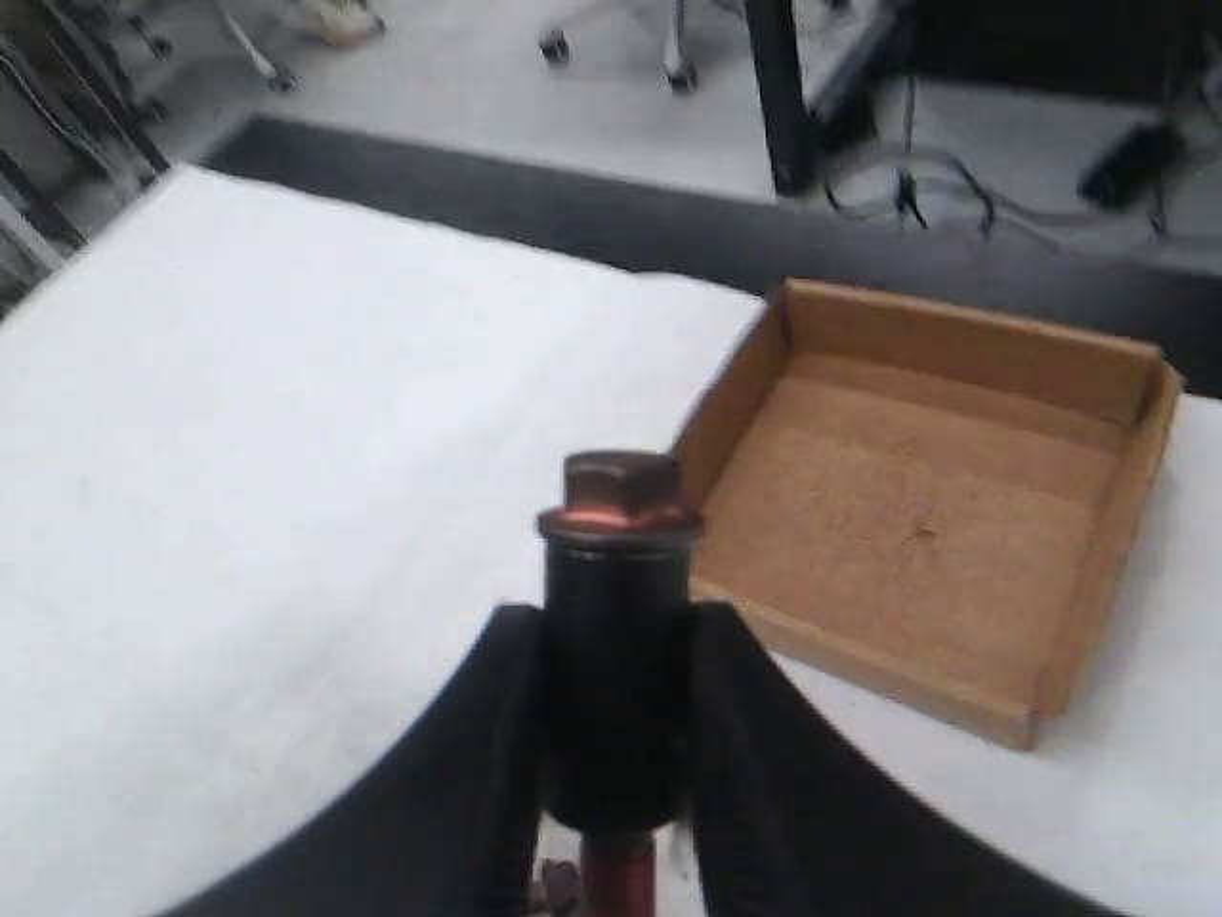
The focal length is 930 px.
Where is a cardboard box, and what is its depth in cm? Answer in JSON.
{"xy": [919, 476], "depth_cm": 38.7}
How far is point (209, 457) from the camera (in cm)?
50.9
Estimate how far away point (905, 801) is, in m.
0.075
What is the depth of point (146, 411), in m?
0.546
